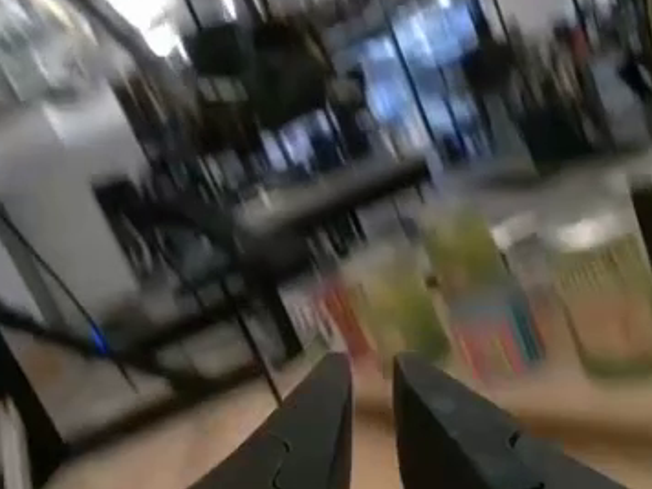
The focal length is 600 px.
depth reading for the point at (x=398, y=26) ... 5.14 m
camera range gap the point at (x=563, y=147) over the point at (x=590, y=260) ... 4.71 m
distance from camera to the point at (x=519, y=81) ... 5.09 m
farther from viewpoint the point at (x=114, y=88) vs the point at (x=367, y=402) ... the point at (x=114, y=88)
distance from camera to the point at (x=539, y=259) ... 0.48 m
